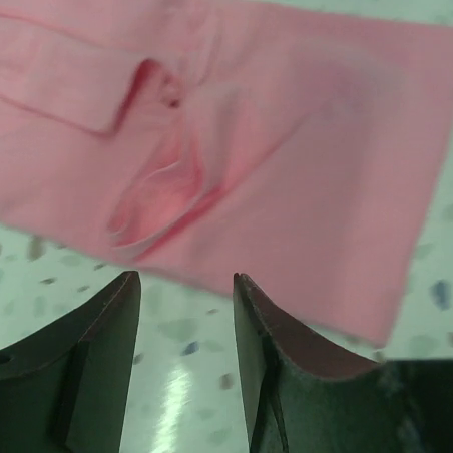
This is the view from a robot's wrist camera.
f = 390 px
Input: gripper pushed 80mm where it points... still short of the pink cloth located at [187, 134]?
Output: yes
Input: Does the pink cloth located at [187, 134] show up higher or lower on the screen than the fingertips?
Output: higher
